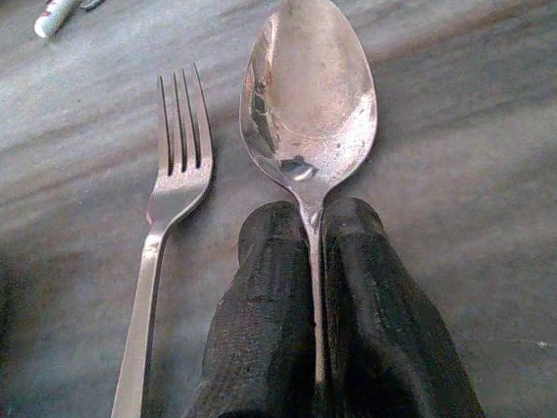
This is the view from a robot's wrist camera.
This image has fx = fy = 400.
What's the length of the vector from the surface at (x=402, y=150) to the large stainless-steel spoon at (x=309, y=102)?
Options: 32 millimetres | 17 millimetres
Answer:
32 millimetres
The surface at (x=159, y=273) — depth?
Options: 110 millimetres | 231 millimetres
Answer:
110 millimetres
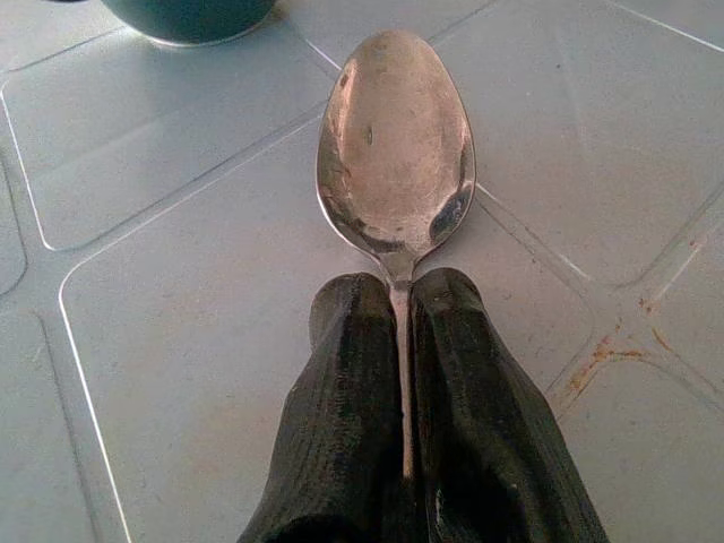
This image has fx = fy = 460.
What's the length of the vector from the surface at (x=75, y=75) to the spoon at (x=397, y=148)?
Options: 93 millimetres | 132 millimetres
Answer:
132 millimetres
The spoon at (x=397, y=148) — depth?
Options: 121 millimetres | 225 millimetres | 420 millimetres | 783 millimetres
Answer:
121 millimetres
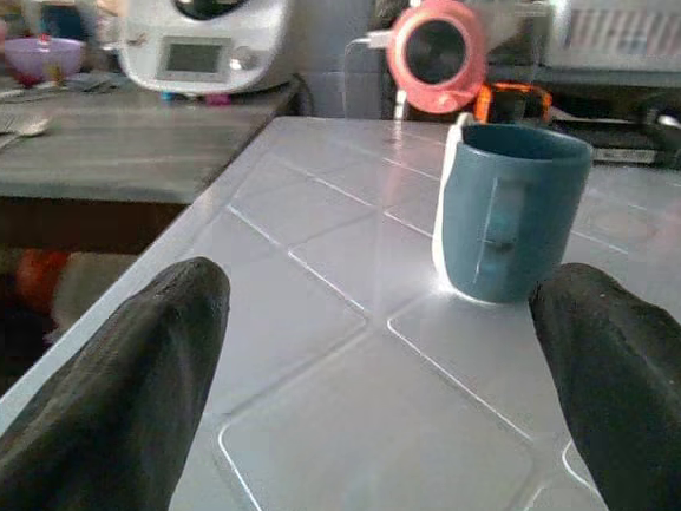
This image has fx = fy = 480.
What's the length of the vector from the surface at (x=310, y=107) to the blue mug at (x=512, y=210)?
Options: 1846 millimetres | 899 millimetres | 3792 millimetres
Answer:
899 millimetres
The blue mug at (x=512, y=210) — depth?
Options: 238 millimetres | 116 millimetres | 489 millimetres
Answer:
238 millimetres
